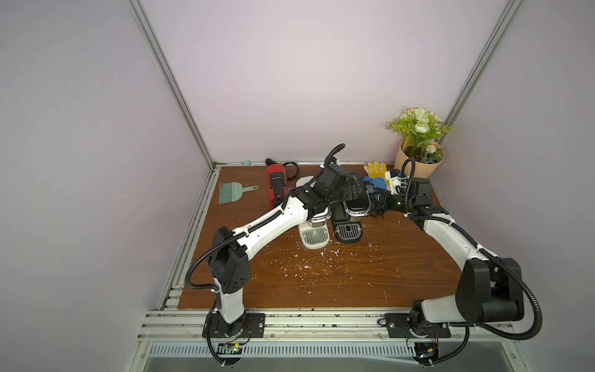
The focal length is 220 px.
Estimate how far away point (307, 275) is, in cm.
85.7
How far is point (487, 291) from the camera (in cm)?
42.5
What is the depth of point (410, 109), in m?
0.944
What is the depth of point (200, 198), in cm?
116.0
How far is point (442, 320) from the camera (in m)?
0.576
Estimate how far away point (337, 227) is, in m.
0.960
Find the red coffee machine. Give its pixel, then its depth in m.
(277, 177), 0.913 m
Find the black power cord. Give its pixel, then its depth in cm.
(268, 161), 124.2 cm
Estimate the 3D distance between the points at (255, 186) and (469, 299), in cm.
92.5
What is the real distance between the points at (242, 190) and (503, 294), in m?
0.998
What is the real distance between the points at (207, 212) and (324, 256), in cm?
57.6
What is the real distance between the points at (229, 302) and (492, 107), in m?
1.248
